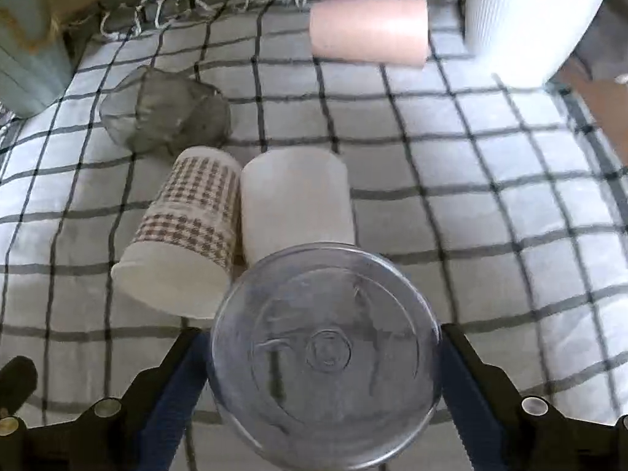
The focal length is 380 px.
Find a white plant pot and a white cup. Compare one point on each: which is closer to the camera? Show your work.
White plant pot: pixel (529, 7), depth ~ 24.4 cm
White cup: pixel (298, 203), depth ~ 20.2 cm
Comparison: 20.2 < 24.4
Closer to the camera: white cup
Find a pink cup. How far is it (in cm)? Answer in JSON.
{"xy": [369, 31], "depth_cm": 29.7}
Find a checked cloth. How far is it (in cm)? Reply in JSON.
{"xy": [498, 203], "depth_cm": 26.3}
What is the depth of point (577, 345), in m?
0.21
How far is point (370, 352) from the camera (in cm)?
10.2
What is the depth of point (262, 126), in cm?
30.2
